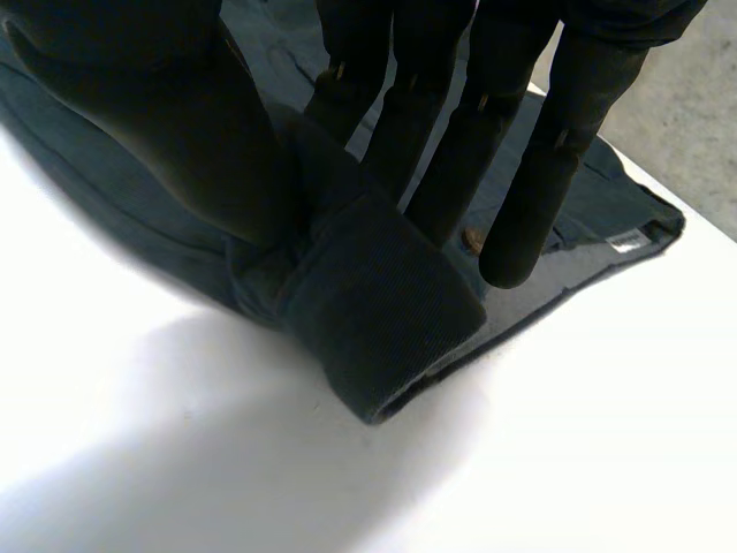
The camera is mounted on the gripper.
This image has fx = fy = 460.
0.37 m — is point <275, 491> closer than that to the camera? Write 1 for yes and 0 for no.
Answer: 1
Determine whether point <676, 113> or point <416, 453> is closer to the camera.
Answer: point <416, 453>
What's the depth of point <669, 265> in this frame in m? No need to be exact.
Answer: 0.39
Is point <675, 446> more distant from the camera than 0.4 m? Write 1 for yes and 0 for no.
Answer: 0
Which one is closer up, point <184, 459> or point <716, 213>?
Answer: point <184, 459>
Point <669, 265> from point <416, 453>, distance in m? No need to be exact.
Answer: 0.31
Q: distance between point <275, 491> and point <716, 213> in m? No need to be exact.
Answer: 0.61
